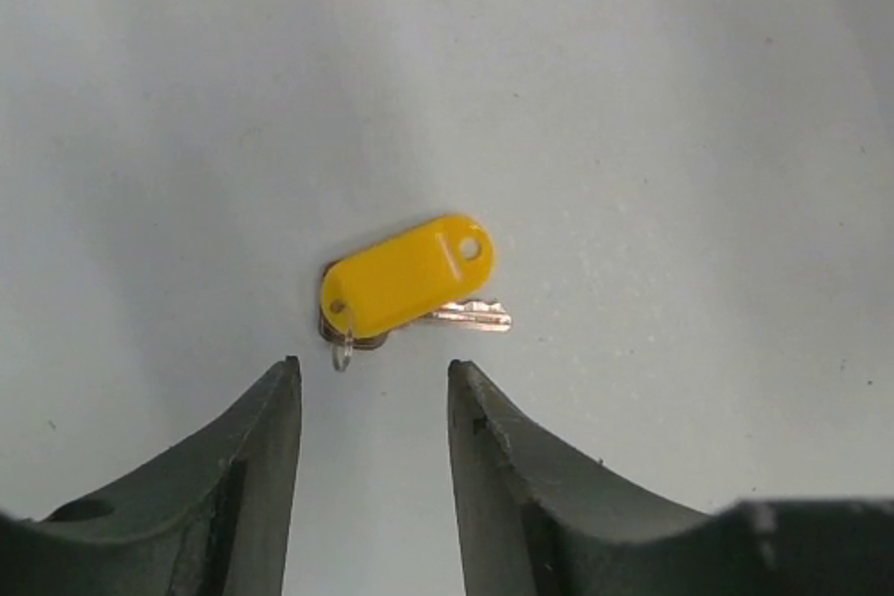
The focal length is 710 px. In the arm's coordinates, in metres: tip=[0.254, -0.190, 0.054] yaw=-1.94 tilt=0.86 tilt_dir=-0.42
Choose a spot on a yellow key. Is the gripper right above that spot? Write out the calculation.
Yellow key: at (409, 279)
Where the gripper would land: (364, 358)
Offset right in the picture ≈ 0.012 m
Offset up in the picture ≈ 0.022 m
Picture right, in the arm's axes = (cos(yaw), sin(yaw)) = (cos(-1.94), sin(-1.94)) = (-0.361, -0.933)
Picture up, in the arm's axes = (-sin(yaw), cos(yaw)) = (0.933, -0.361)
Move = offset right × picture right + offset up × picture up = 0.012 × (-0.361, -0.933) + 0.022 × (0.933, -0.361) = (0.016, -0.019) m
New position = tip + move = (0.254, -0.190) + (0.016, -0.019) = (0.270, -0.209) m
Length of the move = √(0.016² + (-0.019)²) = 0.025 m
Lined up (within 0.02 m)? 0.025 ≥ 0.02, so no
